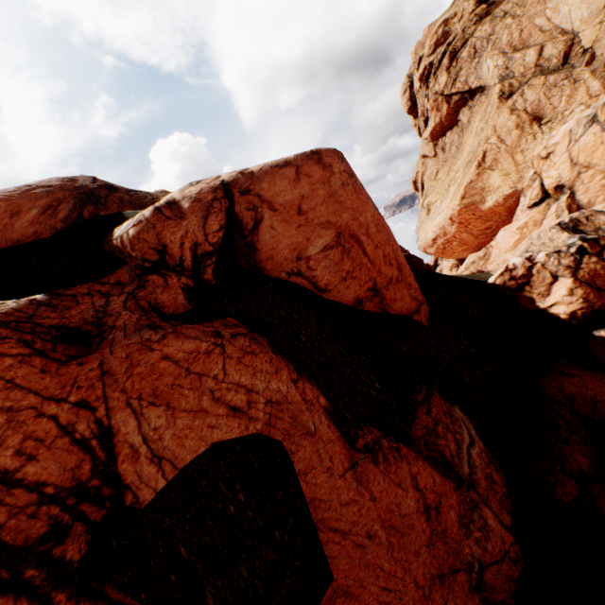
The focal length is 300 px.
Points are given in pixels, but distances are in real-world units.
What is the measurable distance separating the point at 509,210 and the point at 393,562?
1123 inches

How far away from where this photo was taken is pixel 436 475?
504 centimetres

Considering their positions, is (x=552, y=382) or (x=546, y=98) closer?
(x=552, y=382)

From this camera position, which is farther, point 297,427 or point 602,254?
point 602,254

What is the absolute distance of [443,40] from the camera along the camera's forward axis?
3030 cm

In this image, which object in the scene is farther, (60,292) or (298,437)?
(60,292)

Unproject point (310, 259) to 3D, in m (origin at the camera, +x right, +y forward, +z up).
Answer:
(0.18, 6.68, 0.95)

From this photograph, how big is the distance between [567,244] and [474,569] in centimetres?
951

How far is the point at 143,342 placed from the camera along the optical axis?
4.87m

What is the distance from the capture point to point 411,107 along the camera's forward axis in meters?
35.7

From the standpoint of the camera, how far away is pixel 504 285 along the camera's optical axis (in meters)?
9.43

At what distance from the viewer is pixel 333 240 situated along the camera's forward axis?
6.76 m

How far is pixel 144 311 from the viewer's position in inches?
215

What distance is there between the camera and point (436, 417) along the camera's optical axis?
584 centimetres

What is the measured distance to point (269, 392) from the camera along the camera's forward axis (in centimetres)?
503

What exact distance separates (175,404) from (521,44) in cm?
3566

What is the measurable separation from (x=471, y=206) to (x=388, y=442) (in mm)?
27277

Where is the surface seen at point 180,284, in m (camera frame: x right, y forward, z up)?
(-2.37, 5.86, 0.36)

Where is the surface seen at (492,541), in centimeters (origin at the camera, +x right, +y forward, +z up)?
(302, 482, -381)

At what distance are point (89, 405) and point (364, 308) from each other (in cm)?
539

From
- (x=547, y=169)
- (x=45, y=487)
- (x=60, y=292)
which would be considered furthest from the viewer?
(x=547, y=169)

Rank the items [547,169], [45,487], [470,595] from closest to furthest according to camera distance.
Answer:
[45,487] < [470,595] < [547,169]

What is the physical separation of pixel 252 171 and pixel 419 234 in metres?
30.9
